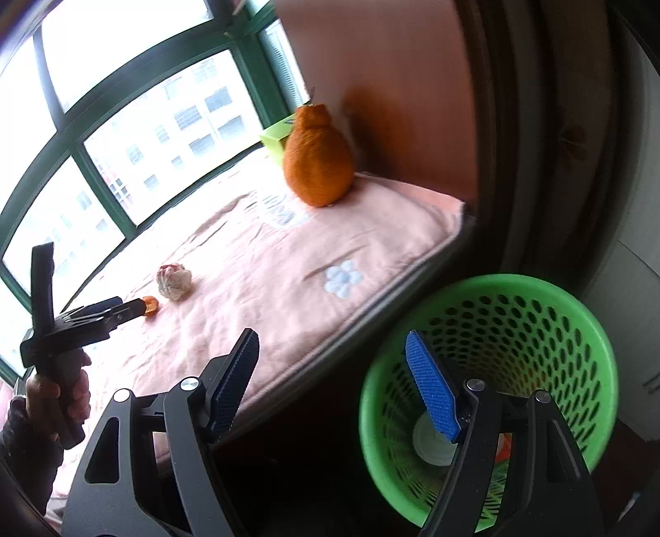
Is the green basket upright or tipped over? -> Upright, with its open top facing up.
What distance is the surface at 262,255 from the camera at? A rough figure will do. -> 331 millimeters
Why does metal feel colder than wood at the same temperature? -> Metal conducts heat away from your skin faster than wood does.
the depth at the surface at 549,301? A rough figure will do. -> 210 millimeters
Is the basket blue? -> No, the basket is green.
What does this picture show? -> A black gripper is held near a window ledge covered in pink cloth with an orange, pear-shaped object on it, beside a green basket, while a hand holds another black device at the left.
